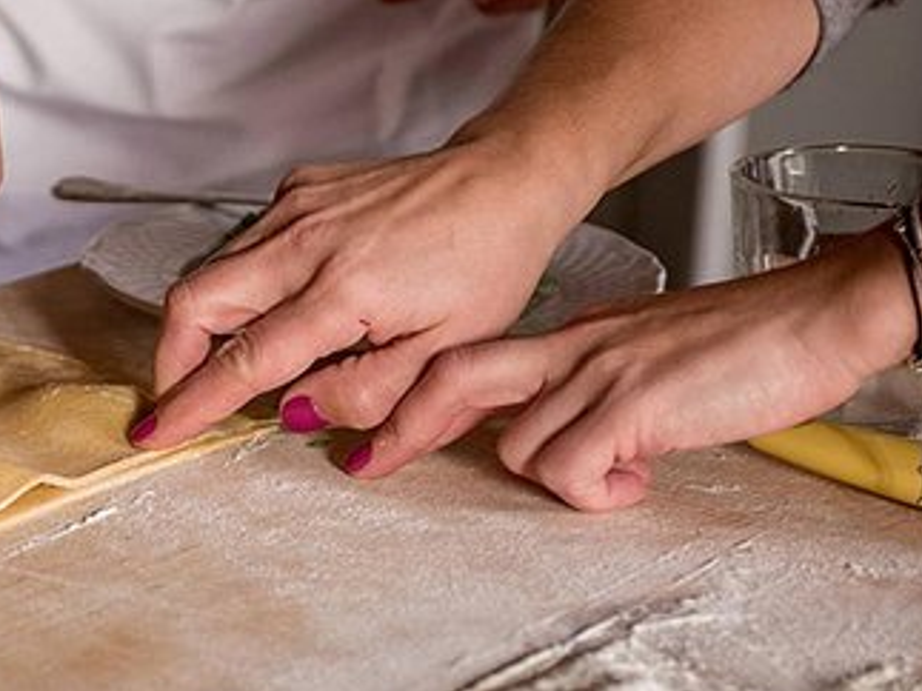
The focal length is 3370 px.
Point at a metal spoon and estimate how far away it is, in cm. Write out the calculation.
Location: (147, 195)
Opposite edges: (52, 187), (269, 204)
Size in the image = sqrt((269 - 52)^2 + (204 - 187)^2) = 218 px
Actual size: about 8.4 cm
Distance = focal length * actual size / size in the image = 3370 * 8.4 / 218 = 129.9 cm
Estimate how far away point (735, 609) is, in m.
0.938
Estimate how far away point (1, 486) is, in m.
0.993
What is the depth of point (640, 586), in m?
0.953
